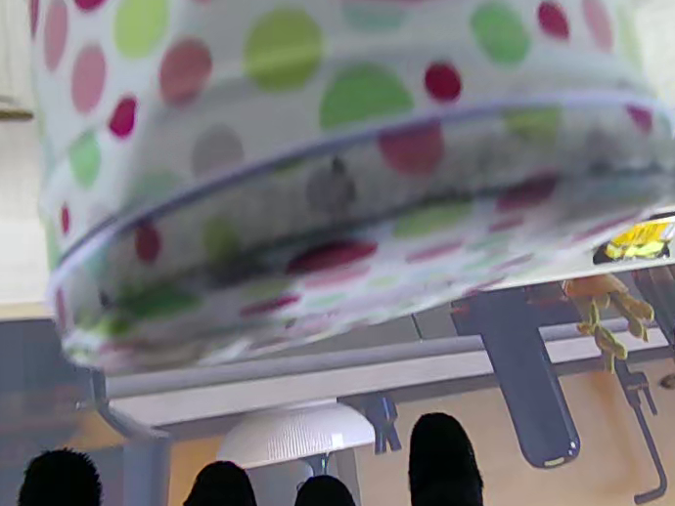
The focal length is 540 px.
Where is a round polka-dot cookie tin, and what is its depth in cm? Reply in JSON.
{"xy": [351, 126], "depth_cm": 6.5}
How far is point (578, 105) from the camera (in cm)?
7.2
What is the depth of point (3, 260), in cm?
31.9
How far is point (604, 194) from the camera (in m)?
0.079
